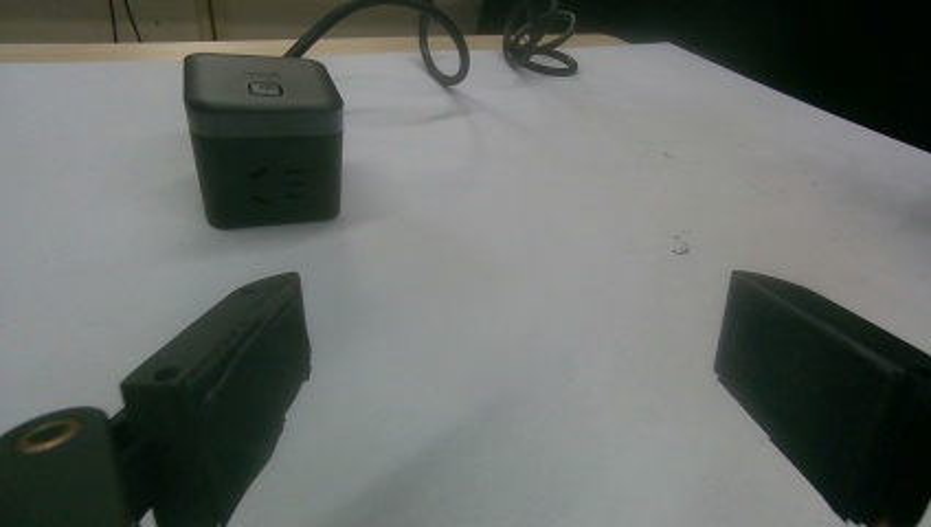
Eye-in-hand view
Confirm or deny: the socket cube seen at x=264, y=137 is wider than 10 centimetres. True or false?

False.

Give the depth of the socket cube seen at x=264, y=137 relative to the camera. Give it in cm. Digits only.

19.1

